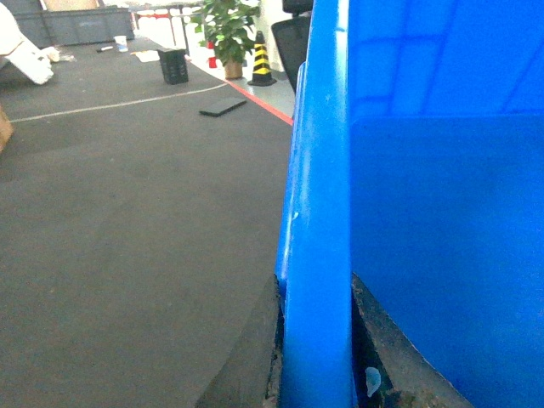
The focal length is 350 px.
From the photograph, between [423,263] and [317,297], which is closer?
[317,297]

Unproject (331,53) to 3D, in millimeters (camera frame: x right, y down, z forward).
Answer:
(20, -61, 131)

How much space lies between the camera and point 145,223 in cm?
63.6

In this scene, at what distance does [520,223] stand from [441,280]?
0.08m

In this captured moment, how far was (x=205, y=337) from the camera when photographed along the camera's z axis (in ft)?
1.36

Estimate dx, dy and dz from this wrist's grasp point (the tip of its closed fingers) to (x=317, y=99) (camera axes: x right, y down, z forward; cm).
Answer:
(0.4, -6.1, 1.8)

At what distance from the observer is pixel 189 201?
69.2cm

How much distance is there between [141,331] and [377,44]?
1.324 feet

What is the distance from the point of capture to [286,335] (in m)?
0.08

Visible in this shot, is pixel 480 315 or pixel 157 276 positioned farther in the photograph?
pixel 157 276

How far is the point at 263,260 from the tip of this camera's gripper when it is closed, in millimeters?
435

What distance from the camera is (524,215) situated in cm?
25.7

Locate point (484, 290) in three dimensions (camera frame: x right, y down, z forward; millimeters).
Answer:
(139, 53, 233)

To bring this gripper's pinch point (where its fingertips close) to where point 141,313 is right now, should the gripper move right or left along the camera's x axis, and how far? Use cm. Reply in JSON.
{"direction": "left", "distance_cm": 19.1}

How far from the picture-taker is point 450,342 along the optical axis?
0.714 ft

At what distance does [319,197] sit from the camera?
95 millimetres

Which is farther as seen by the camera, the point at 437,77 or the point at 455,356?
the point at 437,77

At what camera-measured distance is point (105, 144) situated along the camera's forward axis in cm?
94.9

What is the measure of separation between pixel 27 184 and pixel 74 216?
23.2 cm

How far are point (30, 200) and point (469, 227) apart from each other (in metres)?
0.82

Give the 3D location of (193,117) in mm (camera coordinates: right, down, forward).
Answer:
(-273, -298, 1080)

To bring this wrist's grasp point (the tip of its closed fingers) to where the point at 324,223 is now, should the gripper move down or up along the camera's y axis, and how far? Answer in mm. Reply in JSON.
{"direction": "up", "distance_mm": 20}

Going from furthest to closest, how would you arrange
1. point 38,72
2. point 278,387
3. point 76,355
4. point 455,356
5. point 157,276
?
point 38,72, point 157,276, point 76,355, point 455,356, point 278,387

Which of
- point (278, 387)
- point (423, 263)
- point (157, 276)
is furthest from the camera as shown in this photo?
point (157, 276)

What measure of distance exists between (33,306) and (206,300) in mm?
240

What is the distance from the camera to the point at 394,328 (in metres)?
0.07

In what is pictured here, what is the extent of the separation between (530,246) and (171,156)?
79.2 centimetres
